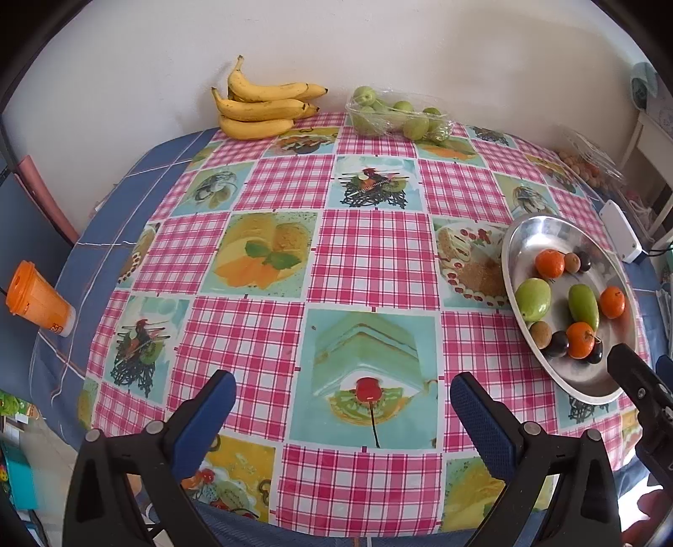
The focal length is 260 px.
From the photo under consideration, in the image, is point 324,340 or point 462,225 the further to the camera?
point 462,225

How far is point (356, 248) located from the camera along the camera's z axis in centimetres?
26.4

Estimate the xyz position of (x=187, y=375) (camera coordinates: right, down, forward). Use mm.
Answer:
(-144, 74, 203)

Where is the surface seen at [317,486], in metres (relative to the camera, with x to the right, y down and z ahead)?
(-0.018, 0.143, 0.156)

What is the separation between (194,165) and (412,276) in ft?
1.449

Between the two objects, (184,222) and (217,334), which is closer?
(217,334)

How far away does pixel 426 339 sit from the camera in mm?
212

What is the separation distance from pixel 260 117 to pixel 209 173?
5.78 inches

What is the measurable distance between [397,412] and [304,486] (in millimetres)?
93

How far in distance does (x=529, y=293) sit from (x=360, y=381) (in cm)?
17.3

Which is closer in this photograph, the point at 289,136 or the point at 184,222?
the point at 184,222

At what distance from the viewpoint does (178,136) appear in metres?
0.497

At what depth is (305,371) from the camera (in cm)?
20.4

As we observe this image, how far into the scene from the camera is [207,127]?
1.593ft

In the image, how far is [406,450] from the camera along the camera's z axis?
0.167 m

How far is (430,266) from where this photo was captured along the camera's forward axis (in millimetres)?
249

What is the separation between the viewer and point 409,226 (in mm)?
274
